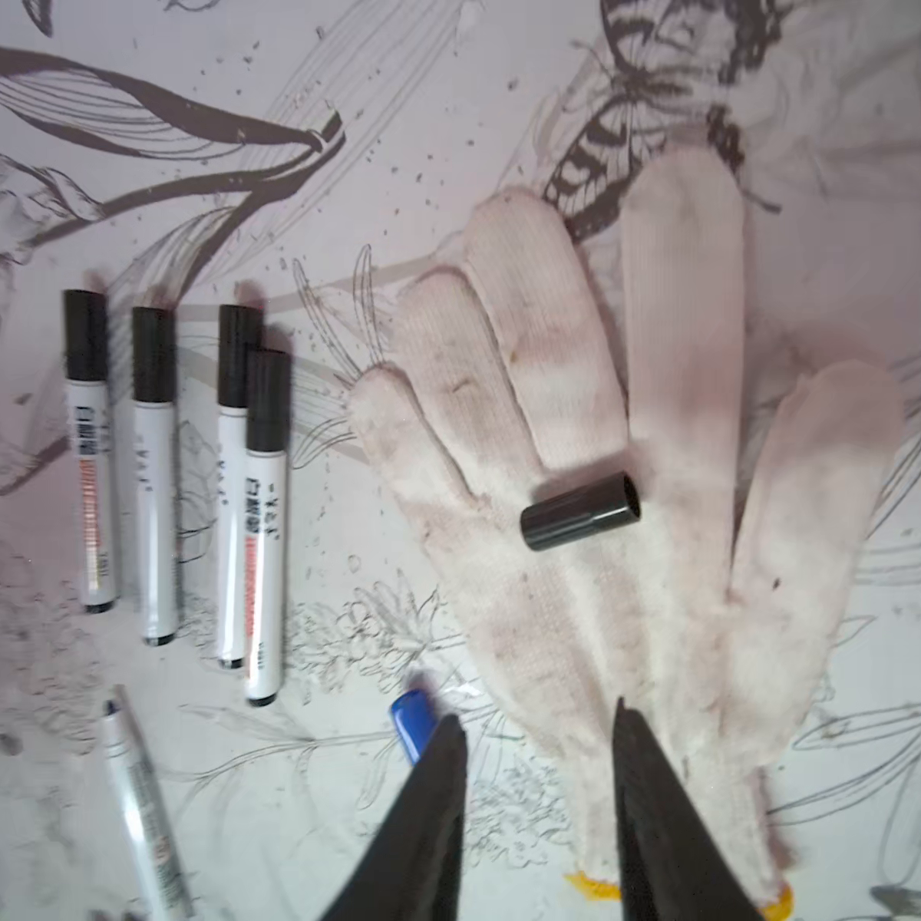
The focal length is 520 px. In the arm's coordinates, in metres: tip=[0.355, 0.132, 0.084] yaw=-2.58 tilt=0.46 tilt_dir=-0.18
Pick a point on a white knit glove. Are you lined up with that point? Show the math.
White knit glove: at (675, 618)
Going straight down, the gripper lands at: (617, 593)
Offset right in the picture ~ 0.018 m
Offset up in the picture ~ -0.005 m
Picture right, in the arm's axes = (cos(yaw), sin(yaw)) = (cos(-2.58), sin(-2.58)) = (-0.846, -0.533)
Picture up, in the arm's axes = (-sin(yaw), cos(yaw)) = (0.533, -0.846)
Move = offset right * picture right + offset up * picture up = 0.018 * (-0.846, -0.533) + (-0.005) * (0.533, -0.846) = (-0.018, -0.005) m
New position = tip + move = (0.355, 0.132) + (-0.018, -0.005) = (0.337, 0.127) m
Distance to move = sqrt((-0.018)**2 + (-0.005)**2) = 0.019 m
Lined up (within 0.02 m)? 0.019 < 0.02, so yes
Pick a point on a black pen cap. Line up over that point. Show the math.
Black pen cap: at (266, 362)
Going straight down, the gripper lands at: (617, 593)
Offset right in the picture ~ -0.128 m
Offset up in the picture ~ 0.064 m
Picture right, in the arm's axes = (cos(yaw), sin(yaw)) = (cos(-2.58), sin(-2.58)) = (-0.846, -0.533)
Picture up, in the arm's axes = (-sin(yaw), cos(yaw)) = (0.533, -0.846)
Move = offset right * picture right + offset up * picture up = -0.128 * (-0.846, -0.533) + 0.064 * (0.533, -0.846) = (0.142, 0.014) m
New position = tip + move = (0.355, 0.132) + (0.142, 0.014) = (0.497, 0.146) m
Distance to move = sqrt(0.142**2 + 0.014**2) = 0.143 m
Lined up already (within 0.02 m)? 0.143 >= 0.02, so no
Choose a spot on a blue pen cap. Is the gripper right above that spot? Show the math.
Blue pen cap: at (414, 717)
Going straight down, the gripper lands at: (617, 593)
Offset right in the picture ~ -0.076 m
Offset up in the picture ~ -0.061 m
Picture right, in the arm's axes = (cos(yaw), sin(yaw)) = (cos(-2.58), sin(-2.58)) = (-0.846, -0.533)
Picture up, in the arm's axes = (-sin(yaw), cos(yaw)) = (0.533, -0.846)
Move = offset right * picture right + offset up * picture up = -0.076 * (-0.846, -0.533) + (-0.061) * (0.533, -0.846) = (0.032, 0.092) m
New position = tip + move = (0.355, 0.132) + (0.032, 0.092) = (0.387, 0.224) m
Distance to move = sqrt(0.032**2 + 0.092**2) = 0.097 m
Lined up (within 0.02 m)? 0.097 >= 0.02, so no
